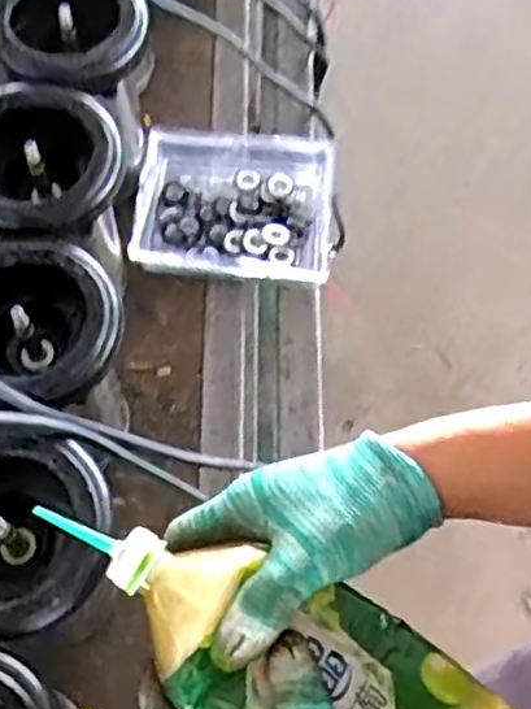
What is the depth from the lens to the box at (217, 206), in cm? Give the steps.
Opposite edges: (133, 210), (333, 209)
True span parallel to the image plane ≈ 18.3 cm
Apparent span = √((333 - 133)² + (210 - 209)²) = 200 px
Focal length ≈ 810 px
Distance = focal length × true span / apparent span = 810 × 18.3 / 200 = 74.1 cm
